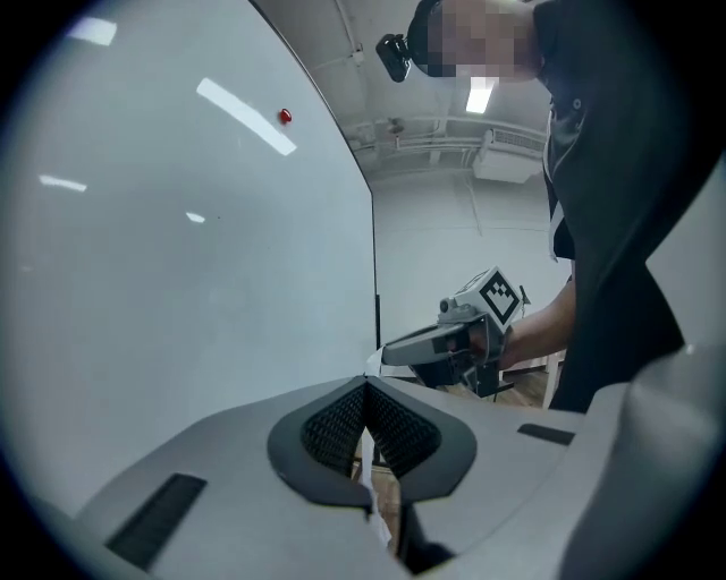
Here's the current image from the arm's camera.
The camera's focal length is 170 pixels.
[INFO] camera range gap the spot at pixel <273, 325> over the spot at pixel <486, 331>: 5 cm.
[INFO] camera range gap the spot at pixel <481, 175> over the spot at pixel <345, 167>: 137 cm.
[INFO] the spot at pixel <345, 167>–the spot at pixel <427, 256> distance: 194 cm.
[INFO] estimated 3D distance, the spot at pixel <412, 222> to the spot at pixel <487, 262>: 118 cm.
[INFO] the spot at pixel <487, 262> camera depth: 205 cm.
